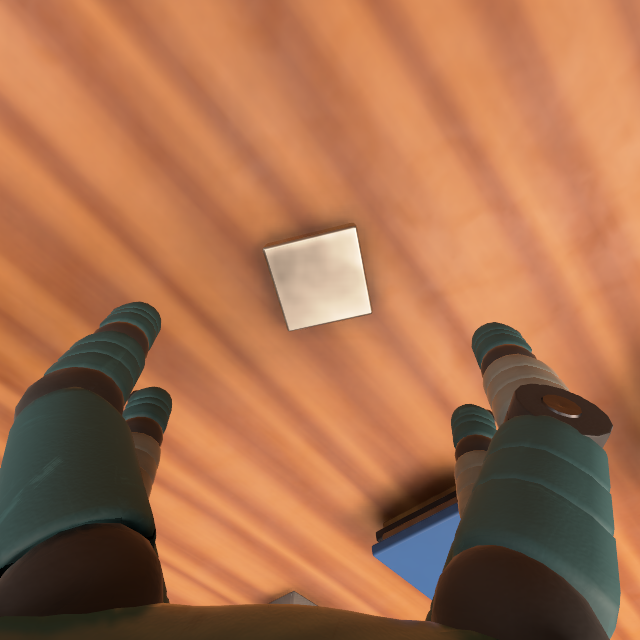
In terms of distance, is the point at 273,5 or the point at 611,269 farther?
the point at 611,269

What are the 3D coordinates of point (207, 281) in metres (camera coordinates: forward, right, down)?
(0.182, -0.064, -0.022)

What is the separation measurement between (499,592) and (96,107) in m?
0.212

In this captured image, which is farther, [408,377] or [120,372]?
[408,377]

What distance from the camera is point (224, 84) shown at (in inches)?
5.67

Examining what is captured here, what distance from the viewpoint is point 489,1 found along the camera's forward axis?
131 mm

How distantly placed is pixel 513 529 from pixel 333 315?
13.9 cm

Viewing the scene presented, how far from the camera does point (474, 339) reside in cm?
11.6

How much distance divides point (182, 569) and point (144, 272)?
287 millimetres

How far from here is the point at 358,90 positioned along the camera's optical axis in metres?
0.144

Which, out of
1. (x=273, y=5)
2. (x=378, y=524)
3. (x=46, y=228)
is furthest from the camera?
(x=378, y=524)

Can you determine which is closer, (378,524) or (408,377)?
(408,377)

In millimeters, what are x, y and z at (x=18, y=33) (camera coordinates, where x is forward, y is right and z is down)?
(137, -130, -124)

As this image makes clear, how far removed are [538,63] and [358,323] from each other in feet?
0.478

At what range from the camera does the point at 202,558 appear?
289mm

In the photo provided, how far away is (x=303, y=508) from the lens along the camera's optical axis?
26.0 cm

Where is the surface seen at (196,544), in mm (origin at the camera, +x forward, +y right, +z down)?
(281, -109, 199)

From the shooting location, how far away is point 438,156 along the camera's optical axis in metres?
0.155

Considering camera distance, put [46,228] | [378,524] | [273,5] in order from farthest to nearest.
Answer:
[378,524], [46,228], [273,5]

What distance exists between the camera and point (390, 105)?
0.481ft

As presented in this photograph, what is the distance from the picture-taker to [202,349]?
0.200 metres

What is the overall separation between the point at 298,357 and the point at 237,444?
88mm

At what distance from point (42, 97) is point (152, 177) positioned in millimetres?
55
